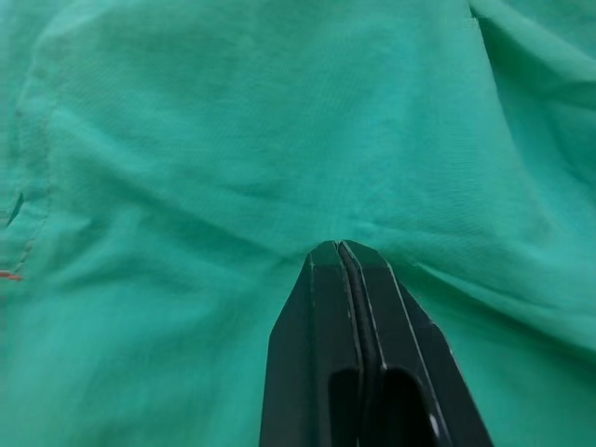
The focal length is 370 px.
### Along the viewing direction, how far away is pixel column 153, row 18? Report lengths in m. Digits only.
0.093

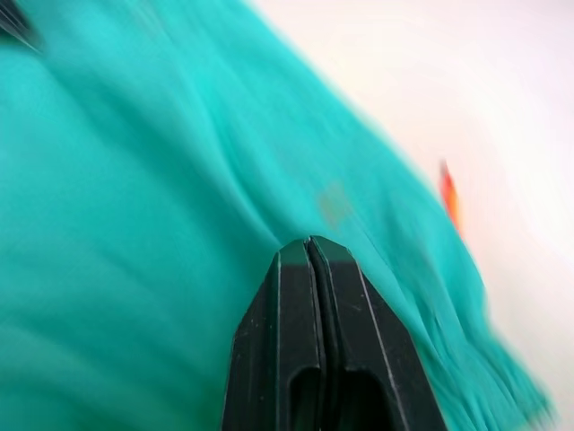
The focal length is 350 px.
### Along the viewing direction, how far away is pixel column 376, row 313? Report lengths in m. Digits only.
0.065

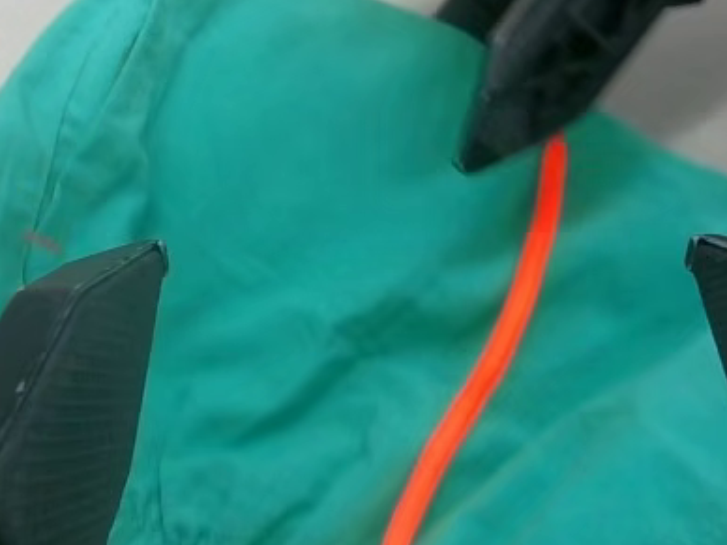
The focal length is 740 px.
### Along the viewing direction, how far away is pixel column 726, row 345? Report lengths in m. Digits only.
0.095

